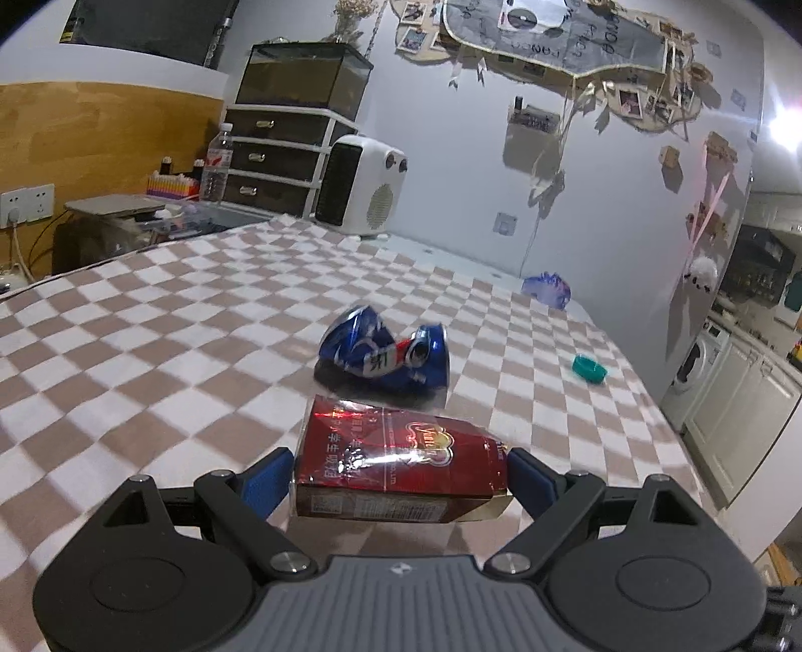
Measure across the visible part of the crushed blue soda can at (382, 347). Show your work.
Actual size ~ 9.8 cm
Edges: (325, 333), (449, 365)
Apparent size = sqrt((449 - 325)**2 + (365 - 333)**2) = 128 px
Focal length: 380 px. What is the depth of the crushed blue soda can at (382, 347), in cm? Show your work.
Distance from the camera = focal length * actual size / apparent size = 380 * 9.8 / 128 = 29.1 cm
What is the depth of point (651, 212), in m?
0.796
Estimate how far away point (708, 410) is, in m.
1.903
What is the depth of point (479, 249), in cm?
99.1
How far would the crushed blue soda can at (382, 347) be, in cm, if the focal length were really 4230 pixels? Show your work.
Distance from the camera = focal length * actual size / apparent size = 4230 * 9.8 / 128 = 323.9 cm
